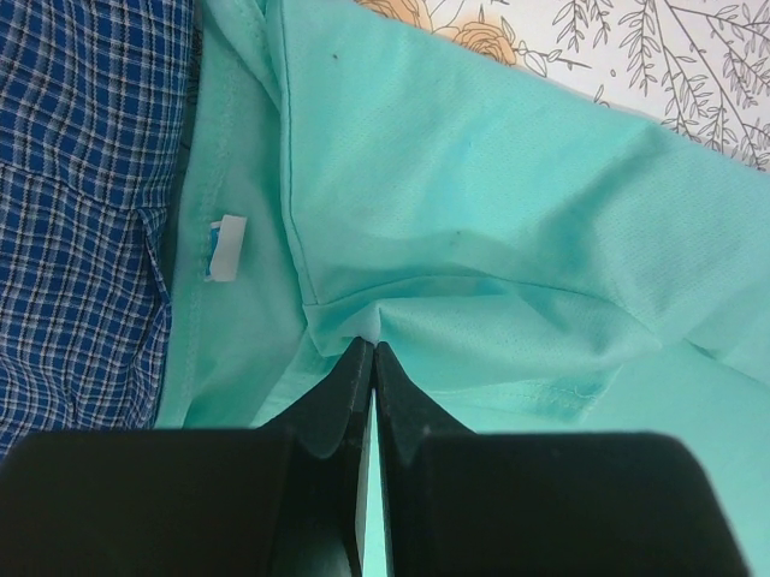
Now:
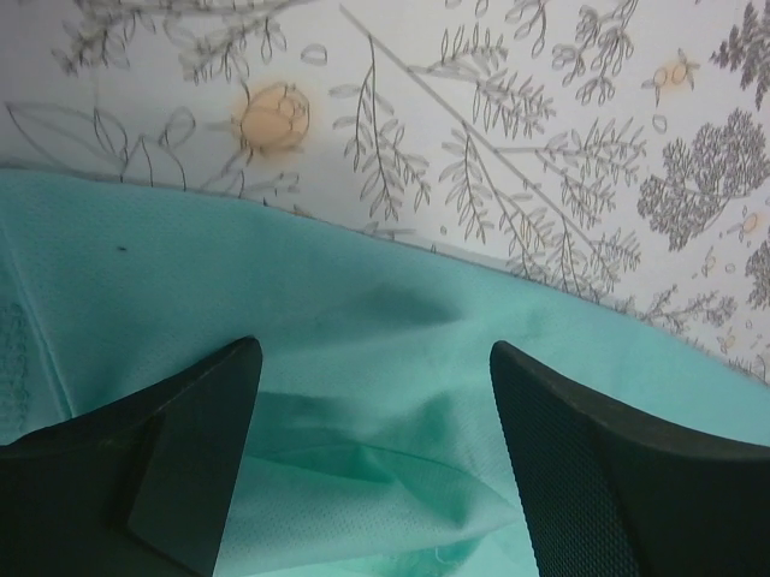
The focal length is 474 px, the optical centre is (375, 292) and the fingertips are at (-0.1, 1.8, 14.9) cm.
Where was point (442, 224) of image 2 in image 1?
[613, 66]
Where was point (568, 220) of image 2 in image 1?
[725, 94]
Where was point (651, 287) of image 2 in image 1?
out of view
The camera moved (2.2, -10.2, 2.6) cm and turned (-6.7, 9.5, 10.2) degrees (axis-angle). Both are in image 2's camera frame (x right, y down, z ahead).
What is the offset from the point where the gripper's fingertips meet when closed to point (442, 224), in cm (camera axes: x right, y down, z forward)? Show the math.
Same point in image 1: (613, 66)
Lens distortion: small
With the camera's turn undone = (613, 66) rotated by (6.7, -9.5, -10.2) degrees = (486, -23)
Shift in y = -23 − 224 = -247 px
Pixels from centre = -23 − 292 = -315 px
Depth = (focal length × move down − pixels from centre × move ahead) / shift = (474 × (-10.2) − (-315) × 2.6) / (-247) = (-4834.8 − (-819)) / (-247) = -4015.8 / (-247) = 16.3 cm
Right of the camera = (x − centre x) × depth / focal length = (442 − 375) × 16.3 / 474 = 2.3 cm
Down from the camera = (y − centre y) × depth / focal length = (224 − 292) × 16.3 / 474 = -2.3 cm
Offset = (right, down, depth) − fingertips = (2.3, -2.3, 16.3) − (-0.1, 1.8, 14.9) = (2.4, -4.1, 1.4) cm
Between the fingers? no
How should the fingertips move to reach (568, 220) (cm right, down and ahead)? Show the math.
Same point in image 1: (725, 94)
Lens distortion: small
With the camera's turn undone = (725, 94) rotated by (6.7, -9.5, -10.2) degrees = (591, -3)
Shift in y = -3 − 220 = -223 px
Pixels from centre = -3 − 292 = -295 px
Depth = (focal length × move down − pixels from centre × move ahead) / shift = (474 × (-10.2) − (-295) × 2.6) / (-223) = (-4834.8 − (-767)) / (-223) = -4067.8 / (-223) = 18.2 cm
Right of the camera = (x − centre x) × depth / focal length = (568 − 375) × 18.2 / 474 = 7.4 cm
Down from the camera = (y − centre y) × depth / focal length = (220 − 292) × 18.2 / 474 = -2.8 cm
Offset = (right, down, depth) − fingertips = (7.4, -2.8, 18.2) − (-0.1, 1.8, 14.9) = (7.5, -4.6, 3.3) cm
Between the fingers? no
